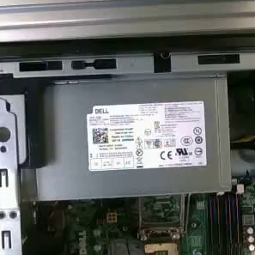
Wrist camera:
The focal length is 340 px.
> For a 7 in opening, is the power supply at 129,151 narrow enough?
yes
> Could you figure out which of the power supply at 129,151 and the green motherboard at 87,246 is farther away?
The green motherboard is deeper.
